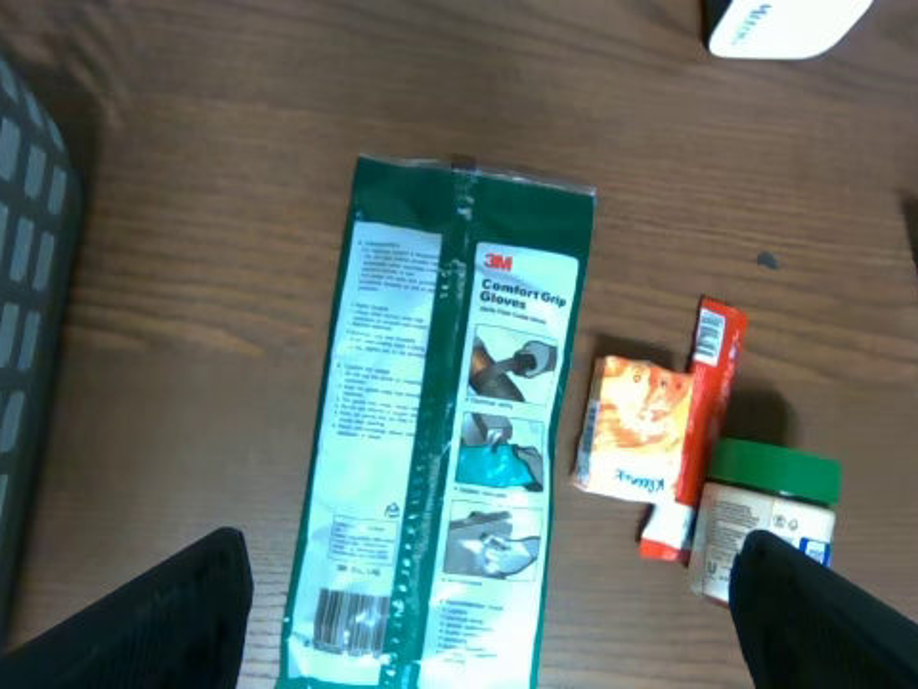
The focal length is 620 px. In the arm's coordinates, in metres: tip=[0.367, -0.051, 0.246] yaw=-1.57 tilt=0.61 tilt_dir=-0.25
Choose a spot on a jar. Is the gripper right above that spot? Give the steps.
Jar: at (773, 485)
Spot straight below the gripper: (405, 468)
Gap right in the picture ≈ 0.180 m
Gap up in the picture ≈ -0.005 m
Picture right, in the arm's axes = (cos(yaw), sin(yaw)) = (cos(-1.57), sin(-1.57)) = (0.001, -1.000)
Picture up, in the arm's axes = (-sin(yaw), cos(yaw)) = (1.000, 0.001)
Move = gap right × picture right + gap up × picture up = 0.180 × (0.001, -1.000) + (-0.005) × (1.000, 0.001) = (-0.005, -0.180) m
New position = tip + move = (0.367, -0.051) + (-0.005, -0.180) = (0.362, -0.231) m
Distance to move = √((-0.005)² + (-0.180)²) = 0.180 m
Lined up (within 0.02 m)? 0.180 ≥ 0.02, so no
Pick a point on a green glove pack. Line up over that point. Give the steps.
Green glove pack: at (415, 601)
Spot straight below the gripper: (405, 468)
Gap right in the picture ≈ 0.008 m
Gap up in the picture ≈ -0.068 m
Picture right, in the arm's axes = (cos(yaw), sin(yaw)) = (cos(-1.57), sin(-1.57)) = (0.001, -1.000)
Picture up, in the arm's axes = (-sin(yaw), cos(yaw)) = (1.000, 0.001)
Move = gap right × picture right + gap up × picture up = 0.008 × (0.001, -1.000) + (-0.068) × (1.000, 0.001) = (-0.068, -0.008) m
New position = tip + move = (0.367, -0.051) + (-0.068, -0.008) = (0.299, -0.059) m
Distance to move = √((-0.068)² + (-0.008)²) = 0.068 m
Already lined up (within 0.02 m)? 0.068 ≥ 0.02, so no
